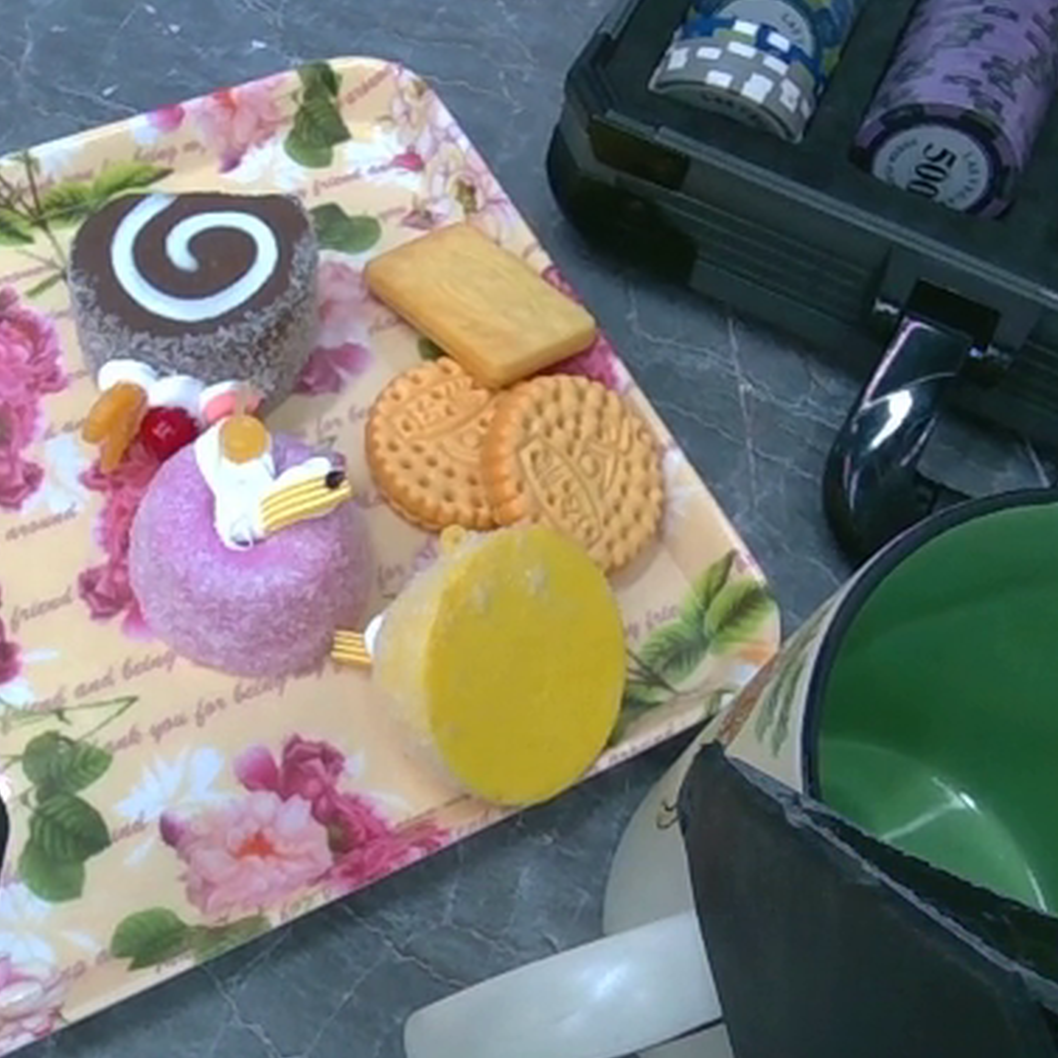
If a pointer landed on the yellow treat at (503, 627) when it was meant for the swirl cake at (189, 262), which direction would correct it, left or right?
Left.
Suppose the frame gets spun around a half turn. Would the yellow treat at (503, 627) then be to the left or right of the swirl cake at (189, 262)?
Left.
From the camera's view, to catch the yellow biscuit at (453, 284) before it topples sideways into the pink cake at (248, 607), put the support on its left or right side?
Left.
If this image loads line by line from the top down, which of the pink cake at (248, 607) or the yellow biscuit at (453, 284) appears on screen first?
The yellow biscuit.
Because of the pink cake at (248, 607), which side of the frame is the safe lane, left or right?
Right.
